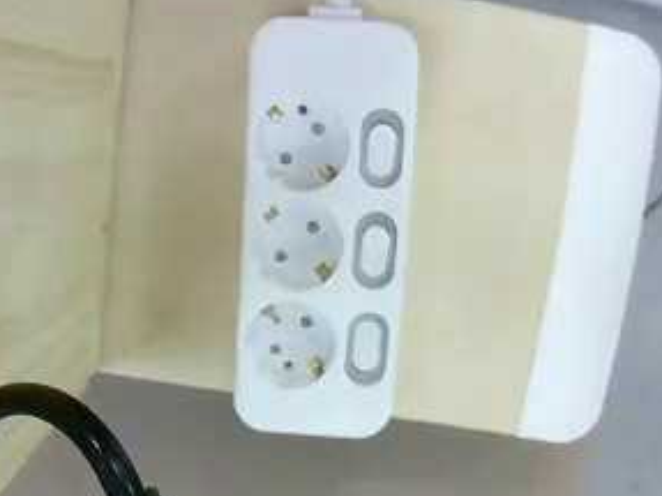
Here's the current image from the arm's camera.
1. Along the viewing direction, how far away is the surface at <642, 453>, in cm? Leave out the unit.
142.8
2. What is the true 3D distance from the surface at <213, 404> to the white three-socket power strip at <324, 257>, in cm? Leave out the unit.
14.6
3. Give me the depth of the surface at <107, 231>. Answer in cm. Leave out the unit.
37.5
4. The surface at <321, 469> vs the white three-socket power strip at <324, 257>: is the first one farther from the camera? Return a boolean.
True
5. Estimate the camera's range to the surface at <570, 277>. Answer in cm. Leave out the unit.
39.2
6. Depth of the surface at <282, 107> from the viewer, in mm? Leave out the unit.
339
